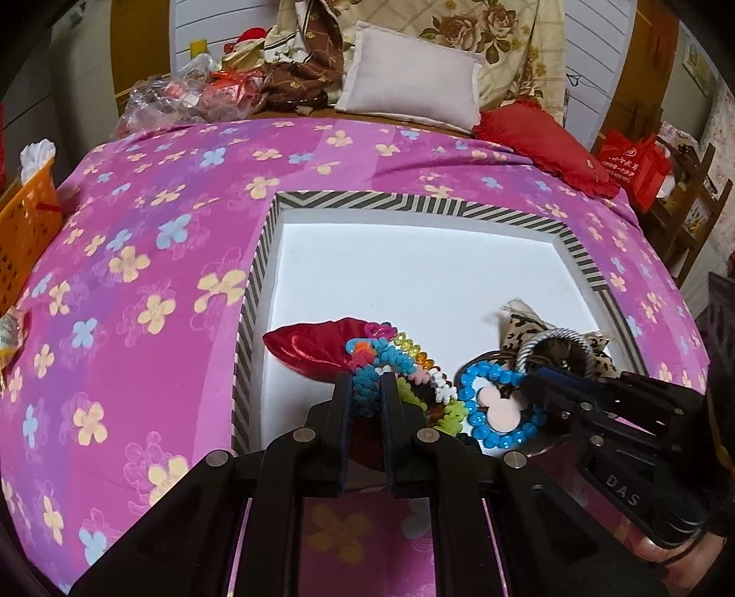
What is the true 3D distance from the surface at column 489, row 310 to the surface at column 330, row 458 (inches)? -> about 7.4 inches
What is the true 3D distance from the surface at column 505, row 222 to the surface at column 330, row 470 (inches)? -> about 11.4 inches
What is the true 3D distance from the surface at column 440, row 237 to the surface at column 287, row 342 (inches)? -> about 7.1 inches
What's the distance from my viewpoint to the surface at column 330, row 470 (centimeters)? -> about 6.8 centimeters
